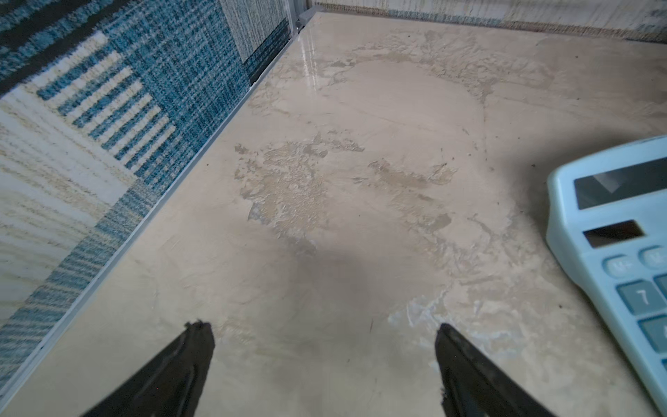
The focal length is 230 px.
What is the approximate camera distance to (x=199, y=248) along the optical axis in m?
0.20

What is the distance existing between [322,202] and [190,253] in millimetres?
120

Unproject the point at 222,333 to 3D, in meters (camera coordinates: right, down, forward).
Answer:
(-0.073, 0.086, 0.165)

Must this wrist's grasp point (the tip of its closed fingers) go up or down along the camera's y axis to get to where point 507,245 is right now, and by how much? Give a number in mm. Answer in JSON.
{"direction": "up", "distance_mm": 22}

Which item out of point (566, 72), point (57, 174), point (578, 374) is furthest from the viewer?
point (566, 72)

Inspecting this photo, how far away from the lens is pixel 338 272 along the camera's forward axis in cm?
17.6

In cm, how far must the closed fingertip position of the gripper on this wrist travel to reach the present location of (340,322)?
6.9

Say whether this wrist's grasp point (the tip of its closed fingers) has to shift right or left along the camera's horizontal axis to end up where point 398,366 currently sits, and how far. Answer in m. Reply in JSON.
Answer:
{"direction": "right", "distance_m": 0.045}

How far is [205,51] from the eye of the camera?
0.29m

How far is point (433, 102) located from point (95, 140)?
1.104ft

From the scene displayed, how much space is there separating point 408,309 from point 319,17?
413 millimetres

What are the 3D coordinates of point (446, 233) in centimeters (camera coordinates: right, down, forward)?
(9.3, 2.1, 17.9)

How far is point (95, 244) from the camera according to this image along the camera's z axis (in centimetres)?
24.2

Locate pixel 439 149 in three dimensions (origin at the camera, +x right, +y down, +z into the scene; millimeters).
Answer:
(108, -47, 219)

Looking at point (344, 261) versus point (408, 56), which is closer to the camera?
point (344, 261)

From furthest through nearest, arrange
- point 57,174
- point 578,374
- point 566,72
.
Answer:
point 566,72 > point 57,174 > point 578,374

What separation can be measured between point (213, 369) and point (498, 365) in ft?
0.58

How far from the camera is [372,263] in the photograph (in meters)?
0.18

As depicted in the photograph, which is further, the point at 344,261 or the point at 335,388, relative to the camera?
the point at 344,261

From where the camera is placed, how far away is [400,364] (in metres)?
0.14

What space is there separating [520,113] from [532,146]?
0.136ft

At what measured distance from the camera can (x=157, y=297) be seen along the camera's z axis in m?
0.18

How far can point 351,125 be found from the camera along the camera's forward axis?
24.9 centimetres

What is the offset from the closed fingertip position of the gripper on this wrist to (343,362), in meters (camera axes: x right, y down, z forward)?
(0.011, 0.044, 0.053)

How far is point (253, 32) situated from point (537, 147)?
39.0 centimetres

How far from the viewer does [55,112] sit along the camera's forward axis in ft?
0.62

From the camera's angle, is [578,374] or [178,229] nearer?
[578,374]
